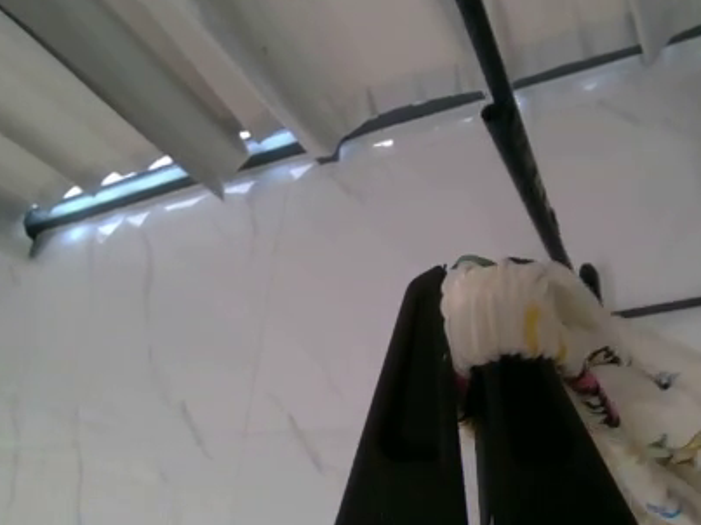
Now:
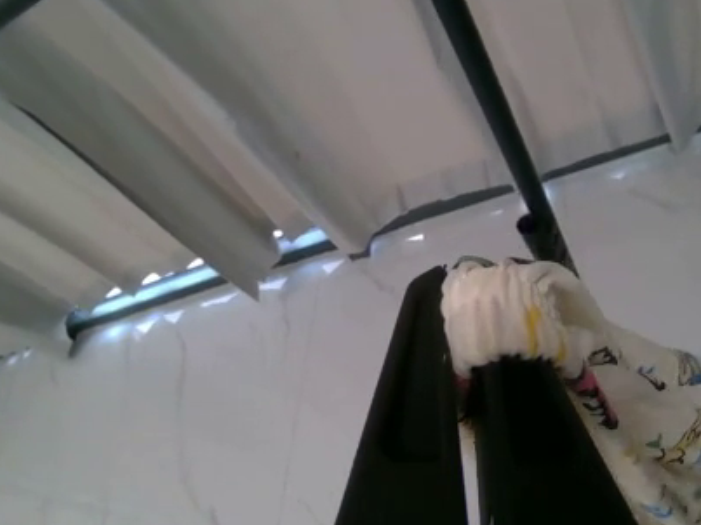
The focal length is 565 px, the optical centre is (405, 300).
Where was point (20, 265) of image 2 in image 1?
out of view
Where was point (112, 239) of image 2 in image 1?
[70, 135]
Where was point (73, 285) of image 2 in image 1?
[31, 184]
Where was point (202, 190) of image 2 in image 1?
[166, 84]
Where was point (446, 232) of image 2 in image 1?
[416, 138]
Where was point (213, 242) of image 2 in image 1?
[179, 142]
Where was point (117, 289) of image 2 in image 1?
[76, 188]
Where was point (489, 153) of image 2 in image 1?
[463, 58]
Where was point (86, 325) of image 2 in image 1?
[45, 226]
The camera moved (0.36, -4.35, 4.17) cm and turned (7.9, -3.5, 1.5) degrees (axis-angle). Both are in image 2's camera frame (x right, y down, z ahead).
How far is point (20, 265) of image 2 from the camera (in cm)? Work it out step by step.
In image 1: out of view, so can't triangulate
Depth by eye ~ 199.5 cm
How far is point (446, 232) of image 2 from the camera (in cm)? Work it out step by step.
In image 1: (416, 138)
Lens distortion: small
Without the rotation = (416, 138) rotated by (-7.9, 3.5, -1.5) degrees = (447, 219)
Shift in y = 219 - 232 = -13 px
Pixels from centre = 219 - 300 = -81 px
Depth = (focal length * move down - pixels from centre * move ahead) / shift = (565 * (-4.35) - (-81) * 4.17) / (-13) = (-2457.75 - (-337.77)) / (-13) = -2119.98 / (-13) = 163.1 cm
